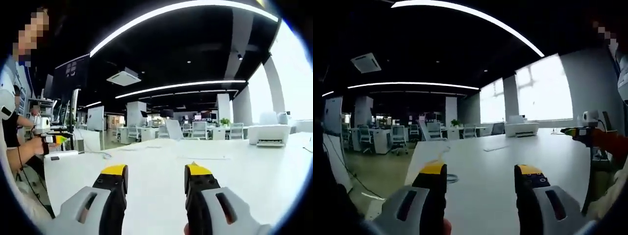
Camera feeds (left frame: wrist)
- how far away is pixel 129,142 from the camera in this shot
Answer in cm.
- Approximately 425.3 cm.
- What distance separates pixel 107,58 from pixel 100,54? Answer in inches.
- About 9.5 in, straight-line.
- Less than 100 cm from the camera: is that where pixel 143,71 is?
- no
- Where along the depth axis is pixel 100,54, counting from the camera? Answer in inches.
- Roughly 83.1 in.
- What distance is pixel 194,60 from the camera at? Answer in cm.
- That's 255.2 cm.
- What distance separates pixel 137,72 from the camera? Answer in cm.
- The camera is 334.5 cm from pixel 137,72.
